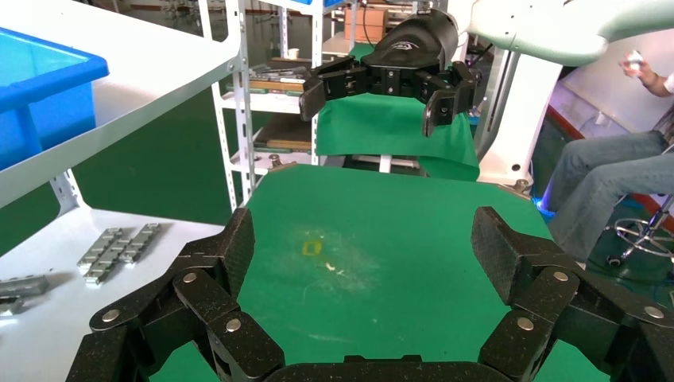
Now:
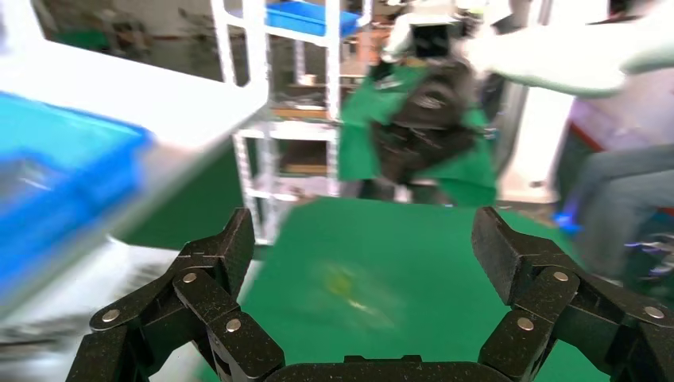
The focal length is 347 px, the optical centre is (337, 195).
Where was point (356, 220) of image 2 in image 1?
[326, 185]
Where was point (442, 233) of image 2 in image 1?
[411, 199]
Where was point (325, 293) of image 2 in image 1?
[288, 252]
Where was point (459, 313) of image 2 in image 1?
[421, 273]
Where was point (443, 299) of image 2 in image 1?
[406, 260]
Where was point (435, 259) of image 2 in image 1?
[401, 223]
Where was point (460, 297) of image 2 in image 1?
[423, 258]
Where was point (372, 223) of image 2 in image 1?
[342, 188]
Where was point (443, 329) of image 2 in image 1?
[403, 287]
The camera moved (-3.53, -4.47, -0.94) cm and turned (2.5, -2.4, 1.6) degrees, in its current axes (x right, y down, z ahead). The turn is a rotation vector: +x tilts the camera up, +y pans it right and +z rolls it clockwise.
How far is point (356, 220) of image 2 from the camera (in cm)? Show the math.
Same point in image 1: (326, 185)
Lens distortion: small
Without the rotation = (326, 185) rotated by (-2.5, 2.4, -1.6) degrees = (340, 200)
Disparity in y = 200 - 220 = -20 px
Pixels from centre = 200 - 195 = 5 px
Depth = (focal length * move down - pixels from centre * move ahead) / disparity = (347 * (-4.47) - 5 * (-0.94)) / (-20) = (-1551.09 - (-4.7)) / (-20) = -1546.39 / (-20) = 77.3 cm
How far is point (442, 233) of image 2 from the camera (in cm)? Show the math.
Same point in image 1: (411, 199)
Lens distortion: small
Without the rotation = (411, 199) rotated by (-2.5, 2.4, -1.6) degrees = (427, 212)
Disparity in y = 212 - 233 = -21 px
Pixels from centre = 212 - 195 = 17 px
Depth = (focal length * move down - pixels from centre * move ahead) / disparity = (347 * (-4.47) - 17 * (-0.94)) / (-21) = (-1551.09 - (-15.98)) / (-21) = -1535.11 / (-21) = 73.1 cm
